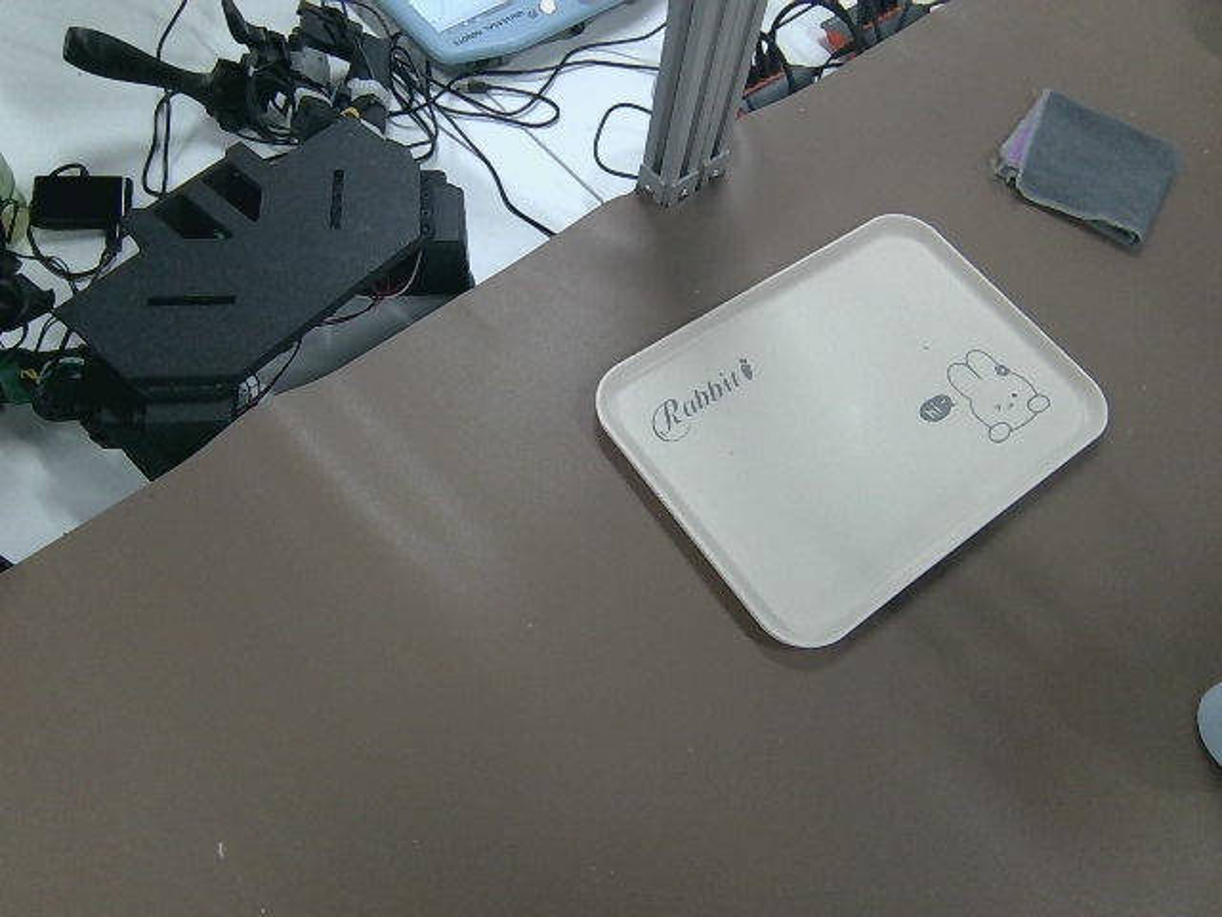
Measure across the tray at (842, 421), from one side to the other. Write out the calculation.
Actual span ≈ 22.2 cm
Opposite edges: (756, 287), (958, 544)
Apparent span = √((958 − 756)² + (544 − 287)²) = 327 px
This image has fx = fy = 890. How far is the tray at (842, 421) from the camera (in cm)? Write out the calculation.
Distance from the camera = focal length × actual span / apparent span = 890 × 22.2 / 327 = 60.4 cm
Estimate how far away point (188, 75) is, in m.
0.750
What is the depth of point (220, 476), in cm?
52.9
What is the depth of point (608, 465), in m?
0.559
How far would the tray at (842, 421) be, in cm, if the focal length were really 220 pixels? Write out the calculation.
Distance from the camera = focal length × actual span / apparent span = 220 × 22.2 / 327 = 14.9 cm
